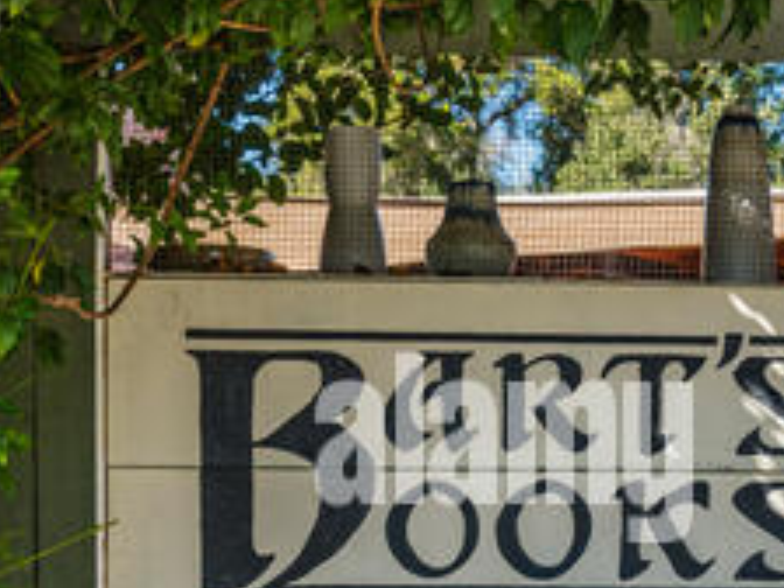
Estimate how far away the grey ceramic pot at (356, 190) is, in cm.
299.0
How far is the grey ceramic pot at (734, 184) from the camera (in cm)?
302.0
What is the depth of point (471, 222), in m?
2.988
